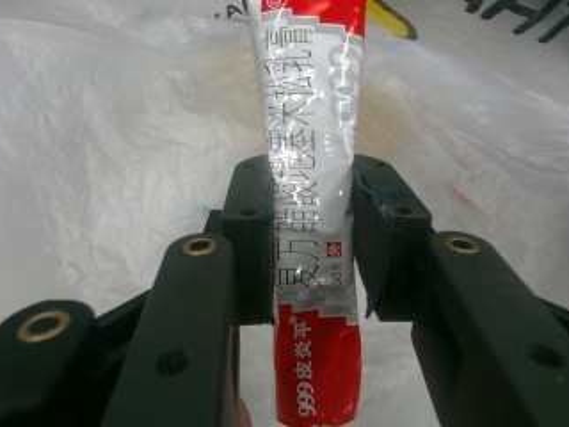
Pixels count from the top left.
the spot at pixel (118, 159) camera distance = 213 millimetres
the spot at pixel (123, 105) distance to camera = 235 millimetres
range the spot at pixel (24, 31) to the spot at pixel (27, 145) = 119 millimetres
